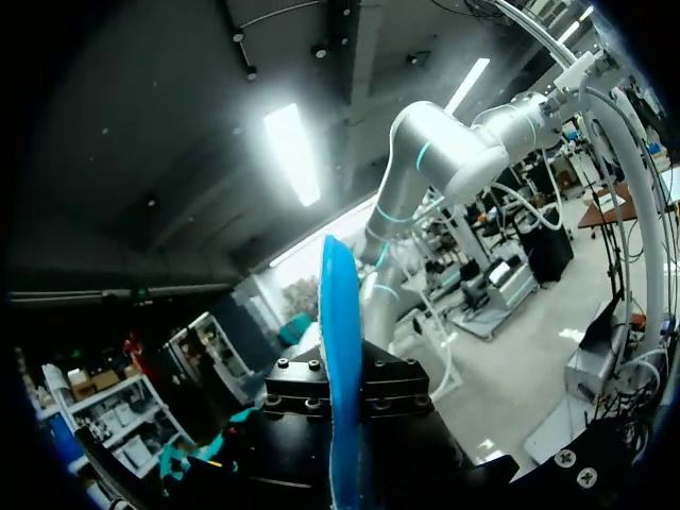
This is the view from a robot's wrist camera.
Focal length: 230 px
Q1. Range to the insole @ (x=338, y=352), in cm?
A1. 8.0 centimetres

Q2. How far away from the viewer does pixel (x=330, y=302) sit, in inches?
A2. 3.3 inches

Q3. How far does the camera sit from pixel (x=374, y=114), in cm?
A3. 307.2 centimetres

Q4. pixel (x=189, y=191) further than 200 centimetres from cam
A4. yes

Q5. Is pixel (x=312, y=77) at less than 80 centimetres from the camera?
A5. no

